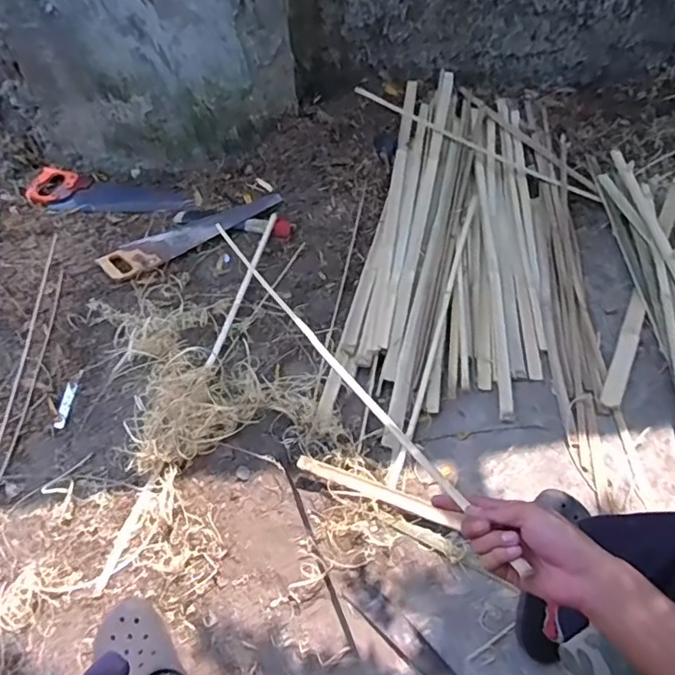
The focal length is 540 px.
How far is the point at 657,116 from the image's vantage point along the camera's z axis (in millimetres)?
1839

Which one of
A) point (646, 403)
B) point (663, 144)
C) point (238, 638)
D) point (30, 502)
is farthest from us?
point (663, 144)

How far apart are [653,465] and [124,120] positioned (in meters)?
1.628

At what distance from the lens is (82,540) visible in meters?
1.026

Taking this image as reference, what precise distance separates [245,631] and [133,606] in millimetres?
198

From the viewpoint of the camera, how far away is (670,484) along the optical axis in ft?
3.576

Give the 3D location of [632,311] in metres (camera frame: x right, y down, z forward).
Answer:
(0.746, -0.062, 1.364)

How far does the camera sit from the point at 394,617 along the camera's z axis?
93.2cm

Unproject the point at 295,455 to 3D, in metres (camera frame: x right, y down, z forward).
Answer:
(-0.087, 0.249, 1.117)

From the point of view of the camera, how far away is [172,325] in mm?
1292

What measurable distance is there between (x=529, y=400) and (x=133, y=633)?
91.9cm

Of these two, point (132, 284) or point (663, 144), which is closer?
point (132, 284)

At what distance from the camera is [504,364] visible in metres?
1.272

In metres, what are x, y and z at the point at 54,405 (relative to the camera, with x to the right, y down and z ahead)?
(-0.636, 0.155, 1.218)

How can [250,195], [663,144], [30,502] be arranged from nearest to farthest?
1. [30,502]
2. [250,195]
3. [663,144]

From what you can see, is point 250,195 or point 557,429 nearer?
point 557,429

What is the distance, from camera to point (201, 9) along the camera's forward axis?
1.382 metres

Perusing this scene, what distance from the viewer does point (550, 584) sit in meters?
0.476

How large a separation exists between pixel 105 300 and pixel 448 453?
3.060 feet

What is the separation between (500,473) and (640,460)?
0.301m

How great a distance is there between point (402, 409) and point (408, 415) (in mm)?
20

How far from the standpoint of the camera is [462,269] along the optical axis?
1403 mm

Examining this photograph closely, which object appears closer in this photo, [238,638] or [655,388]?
[238,638]
